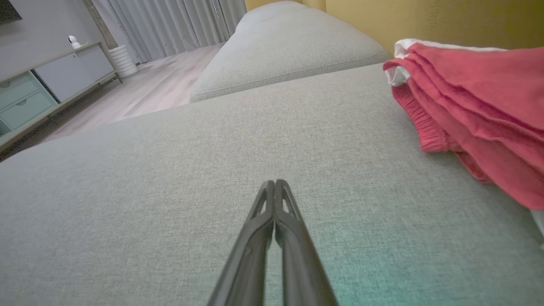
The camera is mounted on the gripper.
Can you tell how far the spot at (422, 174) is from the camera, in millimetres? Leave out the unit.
154
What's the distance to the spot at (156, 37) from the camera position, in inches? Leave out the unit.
125.5
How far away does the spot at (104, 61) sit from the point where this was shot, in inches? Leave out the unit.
92.5
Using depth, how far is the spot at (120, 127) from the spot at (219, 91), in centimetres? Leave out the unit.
26.3
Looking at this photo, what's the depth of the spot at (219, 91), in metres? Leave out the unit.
0.548
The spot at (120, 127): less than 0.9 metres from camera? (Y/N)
Y
